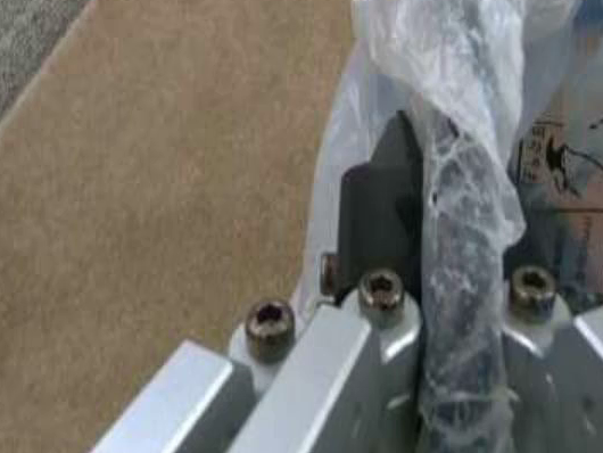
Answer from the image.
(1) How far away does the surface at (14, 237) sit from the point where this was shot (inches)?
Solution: 19.1 in
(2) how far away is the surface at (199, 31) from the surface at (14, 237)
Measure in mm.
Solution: 226 mm
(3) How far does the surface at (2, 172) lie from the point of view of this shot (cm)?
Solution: 49.9 cm
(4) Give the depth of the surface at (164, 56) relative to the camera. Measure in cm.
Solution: 56.6 cm
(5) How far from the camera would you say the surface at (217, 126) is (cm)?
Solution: 55.0 cm
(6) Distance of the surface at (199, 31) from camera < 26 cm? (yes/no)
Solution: No
